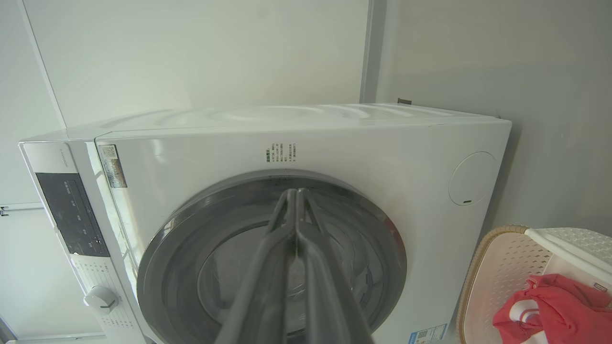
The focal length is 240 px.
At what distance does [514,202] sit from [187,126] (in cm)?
62.5

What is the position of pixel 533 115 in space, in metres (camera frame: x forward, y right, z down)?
(0.412, 0.417, -0.137)

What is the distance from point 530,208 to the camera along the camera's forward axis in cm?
42.7

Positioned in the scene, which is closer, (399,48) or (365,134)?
(365,134)

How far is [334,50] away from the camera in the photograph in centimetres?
88.7

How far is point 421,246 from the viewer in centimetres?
49.5

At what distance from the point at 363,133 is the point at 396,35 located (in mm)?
705

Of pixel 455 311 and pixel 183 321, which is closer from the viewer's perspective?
pixel 183 321

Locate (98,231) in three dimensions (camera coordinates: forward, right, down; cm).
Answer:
(40.4, -36.8, 7.4)

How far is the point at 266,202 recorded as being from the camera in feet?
1.24

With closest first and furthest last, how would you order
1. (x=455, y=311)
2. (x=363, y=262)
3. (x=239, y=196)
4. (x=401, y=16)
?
(x=239, y=196) < (x=363, y=262) < (x=455, y=311) < (x=401, y=16)

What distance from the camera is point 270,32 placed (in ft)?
2.71

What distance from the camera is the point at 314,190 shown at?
0.36 metres

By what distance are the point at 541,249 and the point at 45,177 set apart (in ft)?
2.71

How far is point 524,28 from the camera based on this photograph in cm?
41.0

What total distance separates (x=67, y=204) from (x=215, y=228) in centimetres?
25.4

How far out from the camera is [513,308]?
0.35 m

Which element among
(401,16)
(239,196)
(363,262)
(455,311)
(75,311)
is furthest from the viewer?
(75,311)

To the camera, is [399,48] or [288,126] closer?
[288,126]

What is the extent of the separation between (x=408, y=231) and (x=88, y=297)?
642 millimetres

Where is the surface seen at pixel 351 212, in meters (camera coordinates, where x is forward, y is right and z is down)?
(0.393, 0.076, 0.037)

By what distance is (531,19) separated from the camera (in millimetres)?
395

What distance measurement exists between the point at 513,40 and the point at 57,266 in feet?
5.39
